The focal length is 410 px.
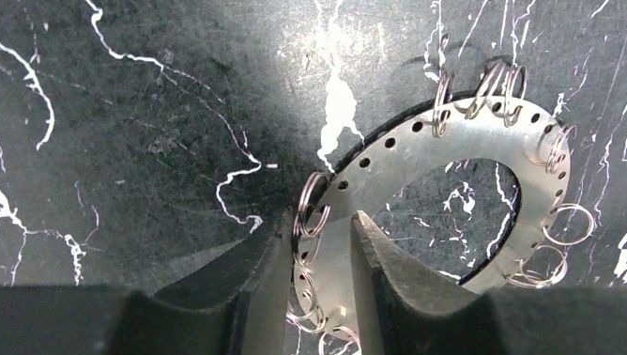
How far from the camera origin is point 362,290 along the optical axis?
100mm

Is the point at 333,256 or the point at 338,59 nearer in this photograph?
the point at 338,59

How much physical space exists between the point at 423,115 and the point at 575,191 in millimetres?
115

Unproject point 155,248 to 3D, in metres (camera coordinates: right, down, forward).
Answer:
(-0.054, 0.024, 0.141)

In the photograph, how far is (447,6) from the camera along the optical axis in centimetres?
12.6

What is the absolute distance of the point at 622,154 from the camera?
198mm

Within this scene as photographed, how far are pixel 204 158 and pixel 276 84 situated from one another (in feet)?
0.106

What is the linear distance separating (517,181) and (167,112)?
15.3 centimetres

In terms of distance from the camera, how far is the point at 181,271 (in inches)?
5.89

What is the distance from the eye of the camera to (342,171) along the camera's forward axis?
146mm

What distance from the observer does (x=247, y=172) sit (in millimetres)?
136

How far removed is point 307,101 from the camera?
0.422 ft

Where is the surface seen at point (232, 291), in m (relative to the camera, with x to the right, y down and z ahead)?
(-0.015, 0.021, 0.076)

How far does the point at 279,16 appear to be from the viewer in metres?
0.112

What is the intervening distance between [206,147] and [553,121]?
142 millimetres

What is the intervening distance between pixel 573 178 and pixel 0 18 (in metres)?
0.228

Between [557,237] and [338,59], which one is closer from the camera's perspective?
[338,59]

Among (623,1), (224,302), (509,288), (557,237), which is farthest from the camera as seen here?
(557,237)

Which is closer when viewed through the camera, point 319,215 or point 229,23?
point 229,23

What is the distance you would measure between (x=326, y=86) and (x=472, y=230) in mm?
111

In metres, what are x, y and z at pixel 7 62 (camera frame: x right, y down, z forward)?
(-0.074, -0.028, 0.098)

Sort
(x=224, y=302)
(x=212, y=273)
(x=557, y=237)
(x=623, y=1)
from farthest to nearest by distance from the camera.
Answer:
(x=557, y=237) > (x=623, y=1) > (x=212, y=273) > (x=224, y=302)

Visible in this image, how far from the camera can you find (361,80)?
0.130 metres
